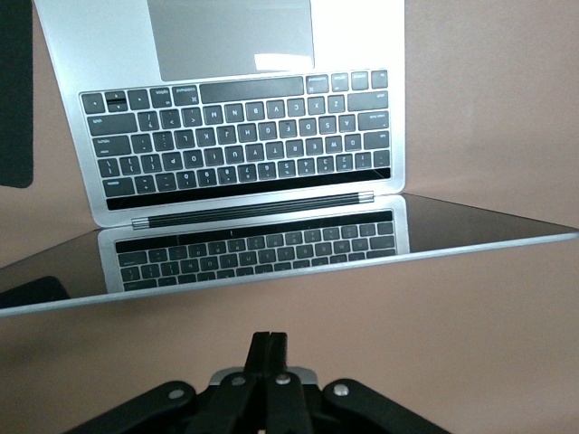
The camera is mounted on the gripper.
camera to point (50, 410) distance pls
A rough figure will do.
Answer: About 37 centimeters from the camera.
Which is farther from the spot the photo was taken from, point (374, 51) or point (379, 259)?
Answer: Point (374, 51) is the more distant one.
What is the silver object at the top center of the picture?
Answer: It is an open laptop, seen upside down.
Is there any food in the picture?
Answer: No, there is no food in the picture.
Distance of point (502, 96) from the lens? A rough figure will do.
Answer: Point (502, 96) sits about 35 centimeters away.
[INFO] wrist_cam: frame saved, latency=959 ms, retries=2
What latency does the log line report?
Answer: The log line reports a latency of 959 ms.
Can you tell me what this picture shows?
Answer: An open silver laptop sits upside down in view on a brownish surface, with its keys reflected in the dark screen and a black gripper at the bottom edge.
Let me know the depth of the point at (239, 135). A rough figure will do.
Answer: Looks like 32 centimeters.
